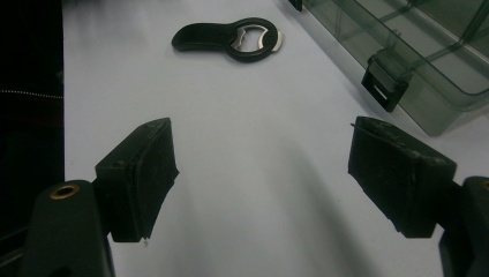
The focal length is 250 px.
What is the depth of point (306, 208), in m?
0.14
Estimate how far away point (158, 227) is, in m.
0.15
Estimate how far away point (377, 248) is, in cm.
12.3
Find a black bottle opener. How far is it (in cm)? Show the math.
Location: (201, 36)
Edge pixels: (172, 39), (281, 39)
Size in the image = 281 - 172 = 109 px
True size: about 9.8 cm
Depth = focal length * true size / size in the image = 250 * 9.8 / 109 = 22.5 cm
